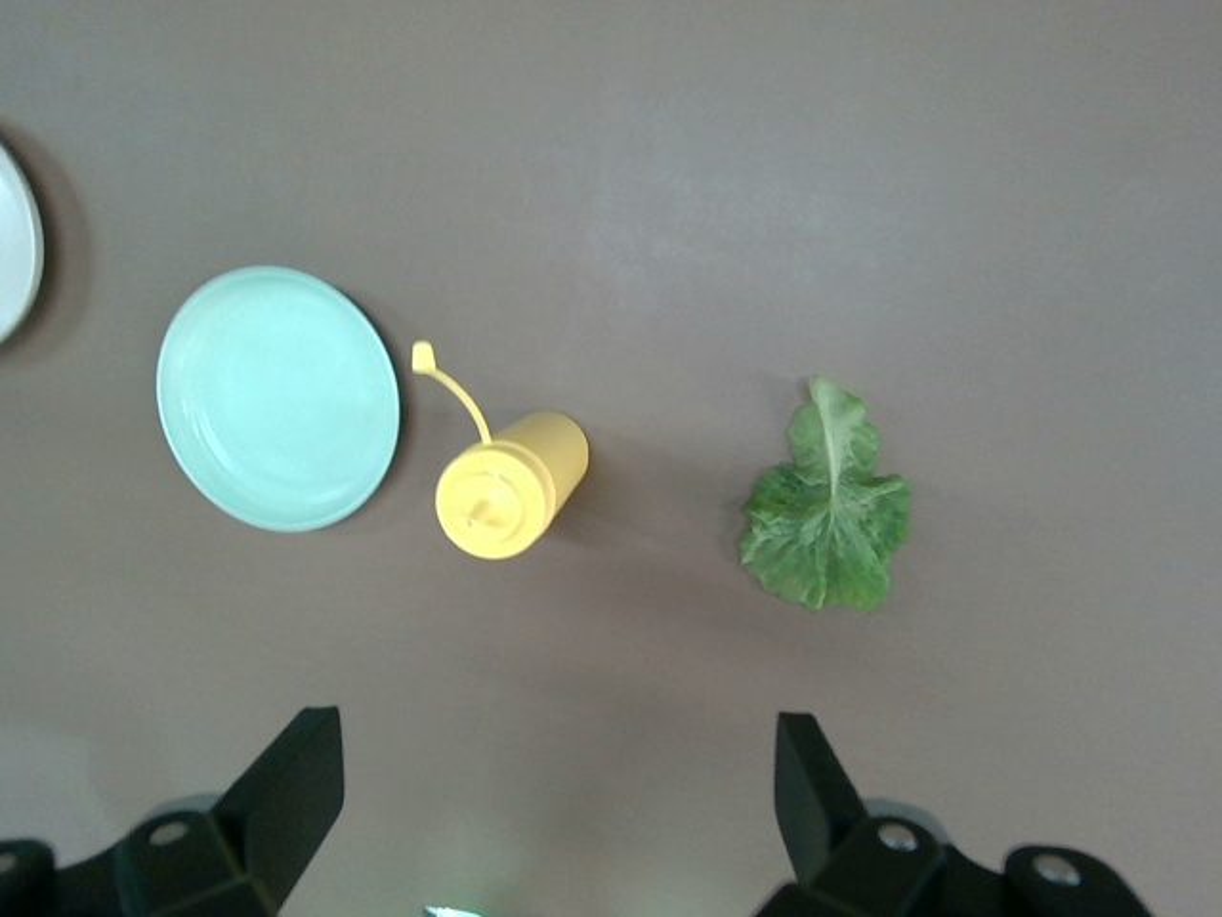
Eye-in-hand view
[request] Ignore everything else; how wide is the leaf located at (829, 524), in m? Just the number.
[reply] 0.108
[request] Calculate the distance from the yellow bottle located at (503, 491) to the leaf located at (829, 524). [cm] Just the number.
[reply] 25.2
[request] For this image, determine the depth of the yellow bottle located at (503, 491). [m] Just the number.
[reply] 0.392
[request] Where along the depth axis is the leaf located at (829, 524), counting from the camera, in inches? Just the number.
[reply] 20.7
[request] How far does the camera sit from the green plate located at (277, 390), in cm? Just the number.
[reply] 57.5
